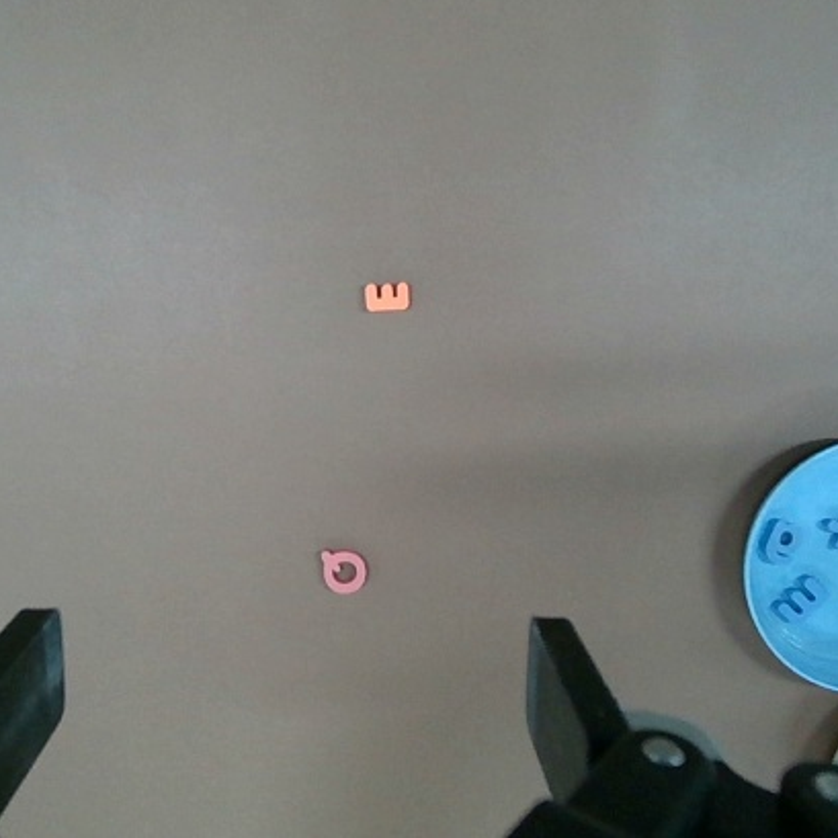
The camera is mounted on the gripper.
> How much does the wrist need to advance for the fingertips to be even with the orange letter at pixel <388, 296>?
approximately 43.9 centimeters
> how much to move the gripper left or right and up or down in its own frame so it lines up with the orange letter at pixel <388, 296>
4.1 centimeters to the right, 6.8 centimeters up
